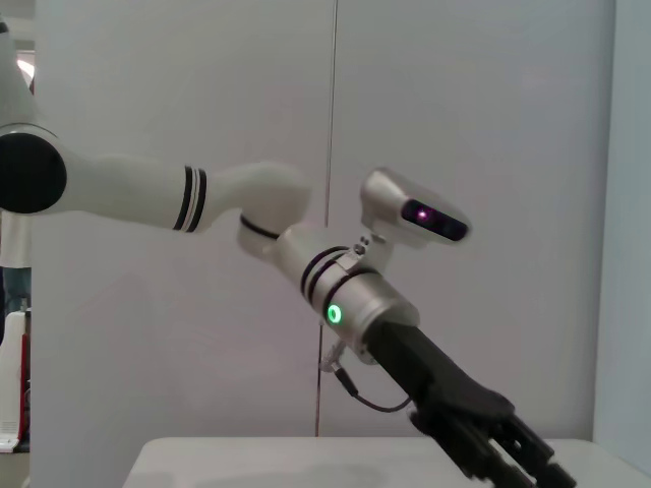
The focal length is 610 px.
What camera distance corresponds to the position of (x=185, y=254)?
767 mm

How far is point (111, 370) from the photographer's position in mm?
770

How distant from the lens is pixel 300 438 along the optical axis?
0.78m

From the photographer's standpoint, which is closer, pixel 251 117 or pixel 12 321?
pixel 251 117

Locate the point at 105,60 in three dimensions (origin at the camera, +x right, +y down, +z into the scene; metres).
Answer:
(-0.271, -0.222, 0.742)

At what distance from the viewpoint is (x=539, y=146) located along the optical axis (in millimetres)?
800

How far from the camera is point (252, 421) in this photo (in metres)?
0.79

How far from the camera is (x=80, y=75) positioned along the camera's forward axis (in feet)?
2.43

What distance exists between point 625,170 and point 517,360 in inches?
10.91

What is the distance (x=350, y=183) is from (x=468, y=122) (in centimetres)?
17.0

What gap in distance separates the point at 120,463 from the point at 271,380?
8.34 inches

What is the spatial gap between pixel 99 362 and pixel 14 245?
1503 millimetres

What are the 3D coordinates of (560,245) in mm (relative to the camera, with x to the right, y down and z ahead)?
(299, -1, 812)

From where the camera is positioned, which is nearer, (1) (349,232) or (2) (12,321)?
(1) (349,232)

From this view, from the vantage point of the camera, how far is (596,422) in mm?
818

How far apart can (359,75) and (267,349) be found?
364 millimetres

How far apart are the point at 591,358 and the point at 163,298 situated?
1.847ft

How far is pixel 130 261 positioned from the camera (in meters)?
0.76

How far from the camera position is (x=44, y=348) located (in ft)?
2.51

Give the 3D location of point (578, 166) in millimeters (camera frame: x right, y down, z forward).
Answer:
(320, -104, 807)

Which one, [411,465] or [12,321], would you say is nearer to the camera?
[411,465]
